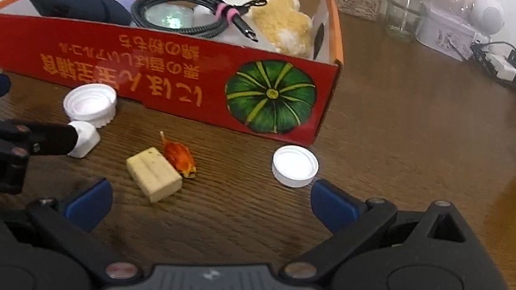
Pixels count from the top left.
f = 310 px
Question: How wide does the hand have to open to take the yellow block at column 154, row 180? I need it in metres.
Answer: around 0.023 m

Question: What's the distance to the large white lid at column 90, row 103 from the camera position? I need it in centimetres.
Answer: around 21.3 cm

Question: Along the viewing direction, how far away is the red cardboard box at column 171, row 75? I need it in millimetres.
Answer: around 208 mm

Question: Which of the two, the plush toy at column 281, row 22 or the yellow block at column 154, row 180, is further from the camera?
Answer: the plush toy

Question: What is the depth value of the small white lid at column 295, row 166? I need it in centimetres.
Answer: around 18.7 cm

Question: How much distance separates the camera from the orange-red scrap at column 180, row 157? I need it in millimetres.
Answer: around 184 mm

